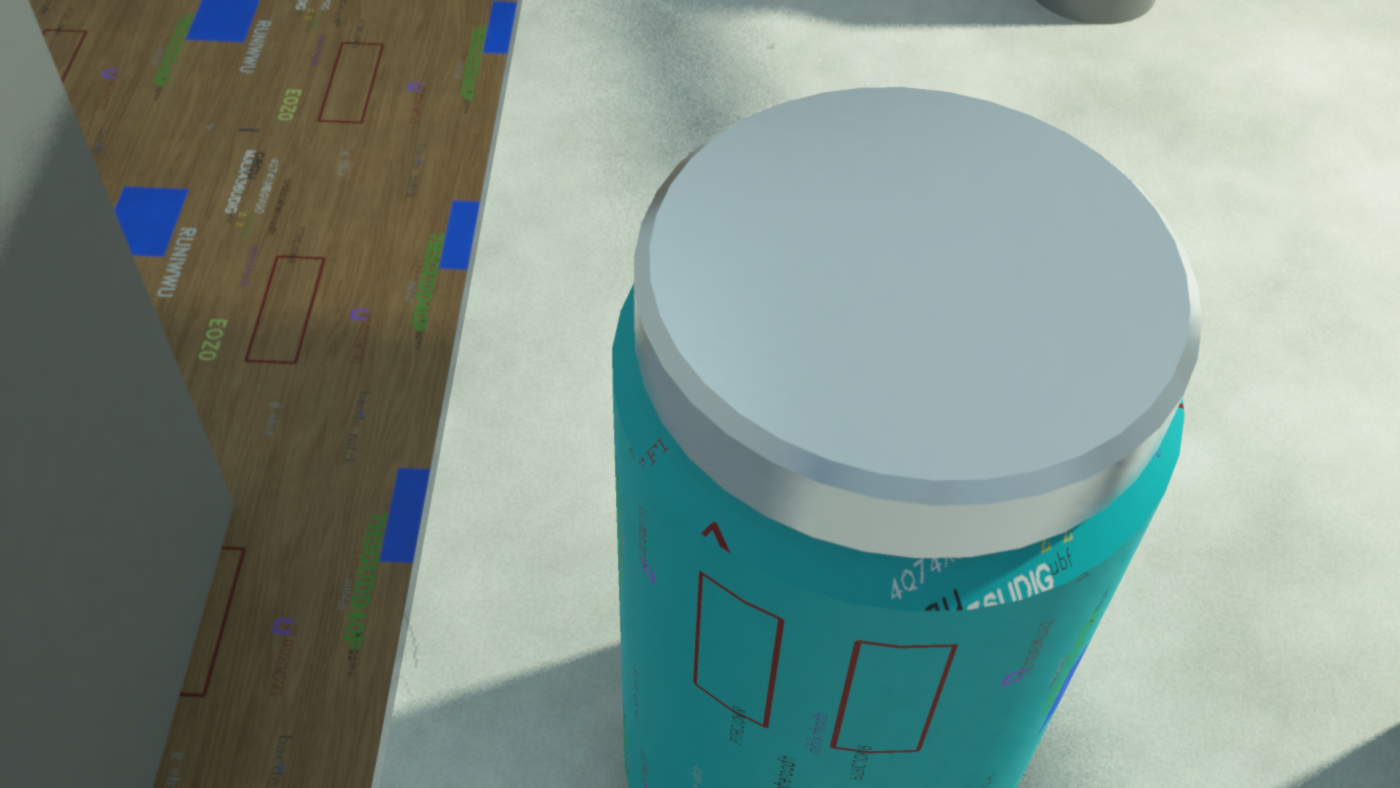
The Euclidean distance from pixel (931, 278) to the jar at pixel (884, 440) measures 2.7 centimetres.
From the viewpoint of this photo, the jar at pixel (884, 440) is 15.9 centimetres away.
As the crow flies, pixel (1112, 386) to pixel (45, 408) is 77.2 centimetres.
Between pixel (45, 408) and pixel (1112, 386), the one closer to the camera is pixel (1112, 386).
